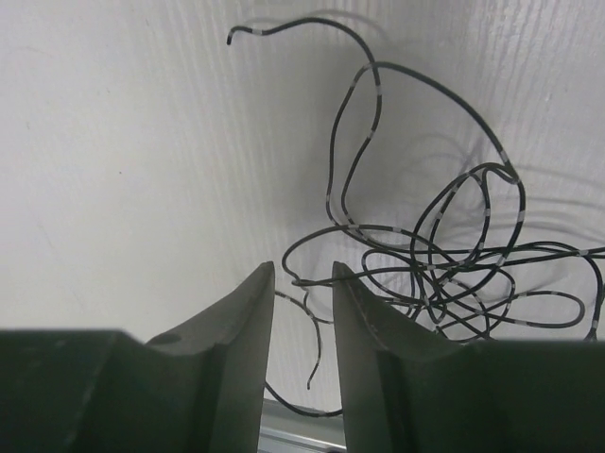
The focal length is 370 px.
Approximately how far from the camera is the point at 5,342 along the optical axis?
0.110ft

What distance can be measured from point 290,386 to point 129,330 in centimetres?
11.6

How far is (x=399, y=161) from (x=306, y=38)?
0.05 m

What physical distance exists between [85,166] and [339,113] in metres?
0.13

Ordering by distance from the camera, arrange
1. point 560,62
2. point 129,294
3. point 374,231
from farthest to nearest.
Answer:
point 129,294 → point 374,231 → point 560,62

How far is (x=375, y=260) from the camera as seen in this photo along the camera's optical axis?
0.532 feet

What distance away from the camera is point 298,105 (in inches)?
5.22

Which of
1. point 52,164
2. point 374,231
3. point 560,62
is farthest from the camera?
point 52,164

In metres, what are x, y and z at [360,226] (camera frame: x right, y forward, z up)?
(0.024, 0.154, 0.002)

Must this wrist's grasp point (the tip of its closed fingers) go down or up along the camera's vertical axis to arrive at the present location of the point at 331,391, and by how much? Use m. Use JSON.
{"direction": "down", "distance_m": 0.082}

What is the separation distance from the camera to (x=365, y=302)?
10.0 cm

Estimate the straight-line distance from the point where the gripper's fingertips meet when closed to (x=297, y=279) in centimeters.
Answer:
3.2

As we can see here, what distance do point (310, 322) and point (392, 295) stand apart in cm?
4.9

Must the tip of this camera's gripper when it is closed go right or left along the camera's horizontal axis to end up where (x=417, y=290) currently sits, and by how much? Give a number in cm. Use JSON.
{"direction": "right", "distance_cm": 5.2}

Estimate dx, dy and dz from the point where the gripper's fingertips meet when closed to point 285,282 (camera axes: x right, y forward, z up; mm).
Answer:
(-8, 35, -8)

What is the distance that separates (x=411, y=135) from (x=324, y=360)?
0.14 metres

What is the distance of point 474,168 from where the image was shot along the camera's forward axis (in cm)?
12.9

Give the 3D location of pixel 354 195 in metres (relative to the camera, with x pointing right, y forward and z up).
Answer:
(0.020, 0.147, 0.014)

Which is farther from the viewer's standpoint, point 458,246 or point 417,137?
point 458,246

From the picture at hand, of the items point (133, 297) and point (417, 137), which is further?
point (133, 297)

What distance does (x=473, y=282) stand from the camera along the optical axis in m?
0.15

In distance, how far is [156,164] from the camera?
0.16m

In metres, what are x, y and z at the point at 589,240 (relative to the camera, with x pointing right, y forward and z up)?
(0.104, 0.133, -0.003)

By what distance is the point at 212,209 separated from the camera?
0.17m

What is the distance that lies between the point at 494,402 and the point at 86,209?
209 millimetres

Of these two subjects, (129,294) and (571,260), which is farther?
(129,294)

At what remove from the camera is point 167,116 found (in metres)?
0.15
